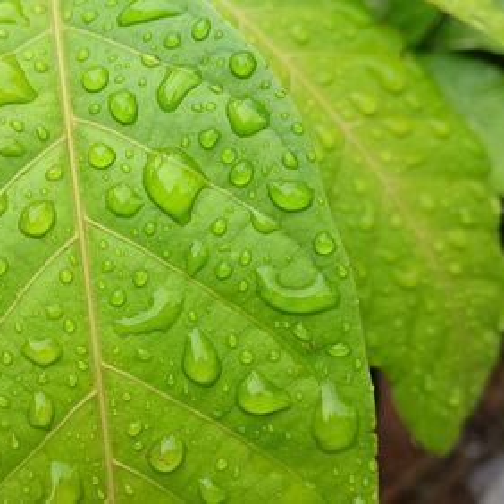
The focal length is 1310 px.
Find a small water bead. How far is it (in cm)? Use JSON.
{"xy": [295, 290], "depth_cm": 15.6}
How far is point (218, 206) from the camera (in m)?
0.16
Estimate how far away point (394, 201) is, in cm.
19.6
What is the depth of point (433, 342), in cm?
20.1
